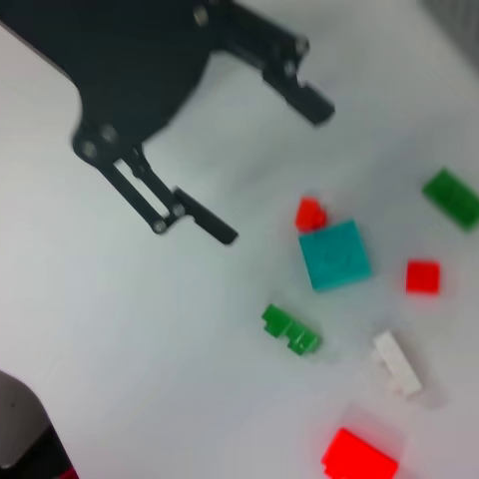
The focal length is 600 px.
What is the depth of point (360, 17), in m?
0.360
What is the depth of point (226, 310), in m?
0.335
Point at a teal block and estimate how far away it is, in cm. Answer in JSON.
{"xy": [334, 255], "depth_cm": 31.9}
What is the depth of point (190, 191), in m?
0.360
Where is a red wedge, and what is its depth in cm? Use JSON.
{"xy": [360, 454], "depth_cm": 28.9}
